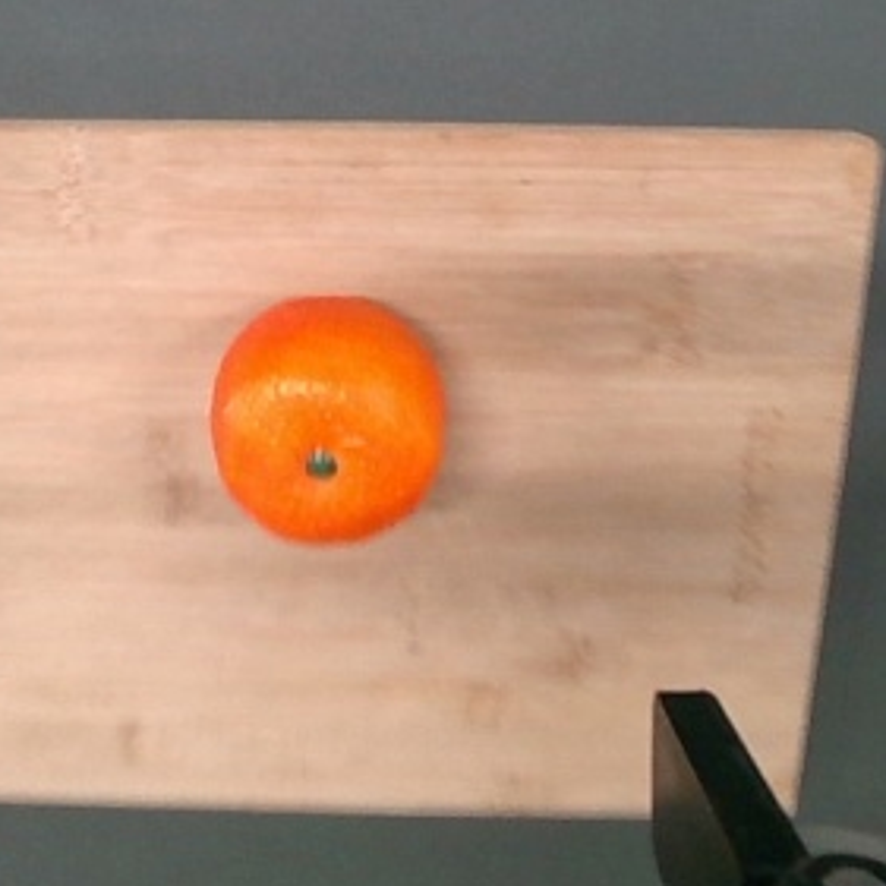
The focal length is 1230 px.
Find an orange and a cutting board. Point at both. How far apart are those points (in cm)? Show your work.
Orange: pixel (329, 395), depth ≈ 32.7 cm
Cutting board: pixel (23, 297), depth ≈ 38.0 cm
Difference in the image plane ≈ 10.1 cm
Depth difference = 38.0 - 32.7 = 5.3 cm
Distance = √(difference in the image plane² + depth difference²) = √(10.1² + 5.3²) = 11.4 cm
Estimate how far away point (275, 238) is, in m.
0.372
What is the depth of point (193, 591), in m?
0.409
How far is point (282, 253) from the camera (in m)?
0.373
